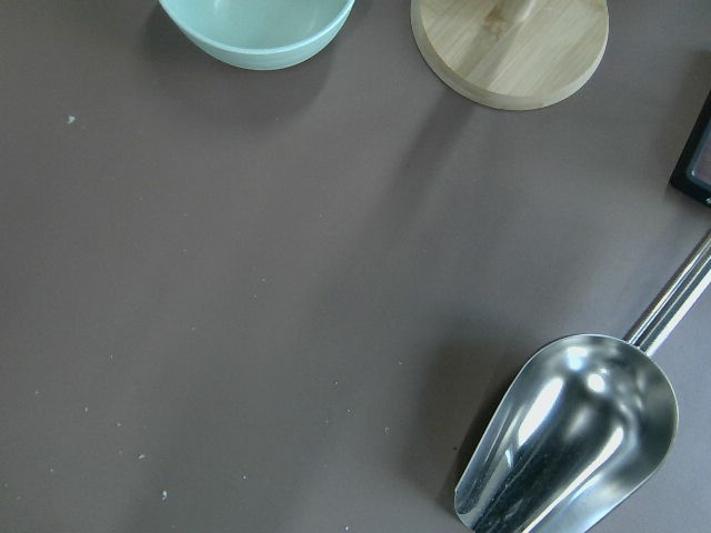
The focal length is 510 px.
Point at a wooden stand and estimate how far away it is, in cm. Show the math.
Position in the image: (509, 54)
Opposite edges: (422, 54), (602, 54)
Span in pixels = 602 - 422 = 180 px
Actual span ≈ 13.3 cm
Depth = focal length · actual span / span in pixels = 510 · 13.3 / 180 = 37.7 cm
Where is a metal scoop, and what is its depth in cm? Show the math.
Position in the image: (581, 430)
Opposite edges: (556, 341), (660, 462)
Span in pixels = √((660 - 556)² + (462 - 341)²) = 160 px
Actual span ≈ 9.3 cm
Depth = focal length · actual span / span in pixels = 510 · 9.3 / 160 = 29.6 cm
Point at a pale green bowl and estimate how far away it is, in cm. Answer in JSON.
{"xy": [250, 33], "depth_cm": 36.7}
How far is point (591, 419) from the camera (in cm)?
32.0
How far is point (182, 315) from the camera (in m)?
0.332
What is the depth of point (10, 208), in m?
0.338
